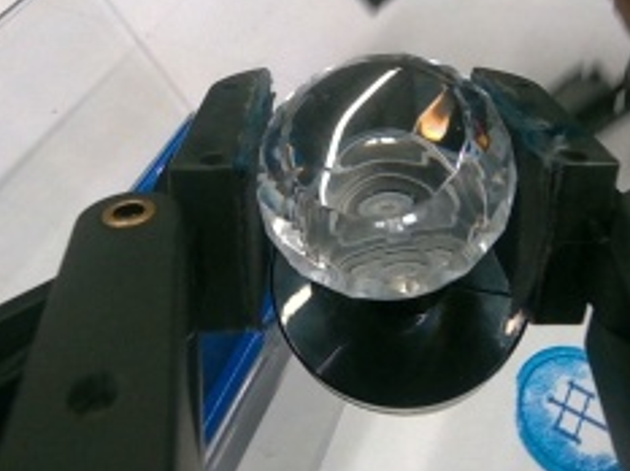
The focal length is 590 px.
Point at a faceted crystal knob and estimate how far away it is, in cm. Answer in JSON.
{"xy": [385, 177], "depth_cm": 9.7}
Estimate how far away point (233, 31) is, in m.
0.330
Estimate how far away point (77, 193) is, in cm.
26.6
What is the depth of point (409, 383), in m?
0.096
